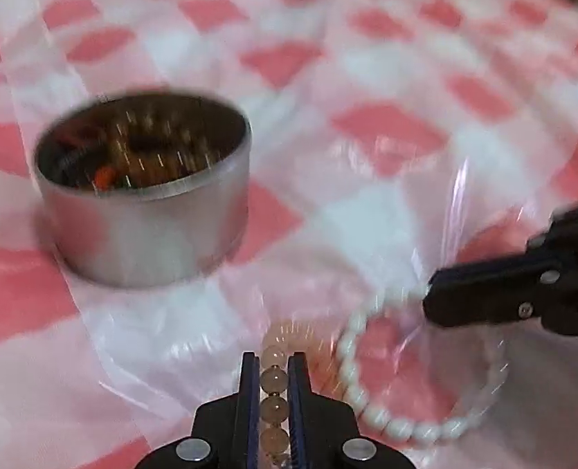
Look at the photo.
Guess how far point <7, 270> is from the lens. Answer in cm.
15.1 cm
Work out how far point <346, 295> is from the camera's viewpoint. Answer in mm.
175 mm
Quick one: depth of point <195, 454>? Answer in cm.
7.5 cm
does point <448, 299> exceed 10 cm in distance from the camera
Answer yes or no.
yes
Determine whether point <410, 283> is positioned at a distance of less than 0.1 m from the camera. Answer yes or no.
no
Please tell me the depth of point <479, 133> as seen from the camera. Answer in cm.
25.7 cm
